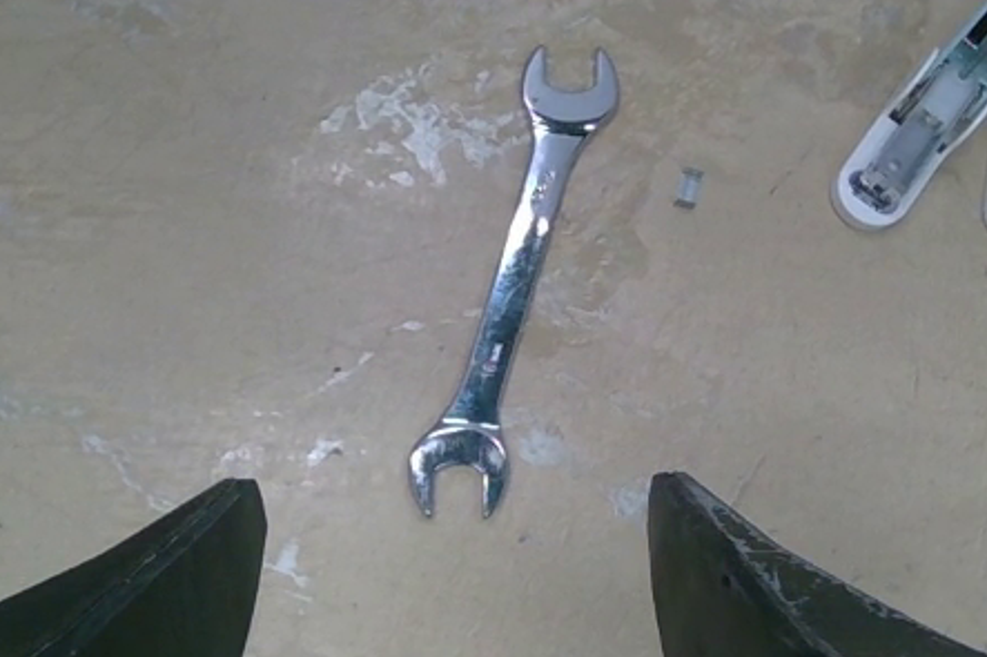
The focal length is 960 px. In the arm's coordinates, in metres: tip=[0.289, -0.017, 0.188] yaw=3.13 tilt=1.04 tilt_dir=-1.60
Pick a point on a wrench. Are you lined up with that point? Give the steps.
Wrench: pixel (462, 444)
Spot straight below the gripper: (459, 518)
Offset right in the image ≈ 0.001 m
Offset up in the image ≈ 0.025 m
Image right, in the arm's axes = (cos(yaw), sin(yaw)) = (cos(3.13), sin(3.13)) = (-1.000, 0.012)
Image up, in the arm's axes = (-sin(yaw), cos(yaw)) = (-0.012, -1.000)
Move = offset right * image right + offset up * image up = 0.001 * (-1.000, 0.012) + 0.025 * (-0.012, -1.000) = (-0.001, -0.025) m
Target = tip + move = (0.289, -0.017) + (-0.001, -0.025) = (0.288, -0.042) m
Length of the move = sqrt((-0.001)^2 + (-0.025)^2) = 0.025 m
Lined up (within 0.02 m)? 0.025 >= 0.02, so no
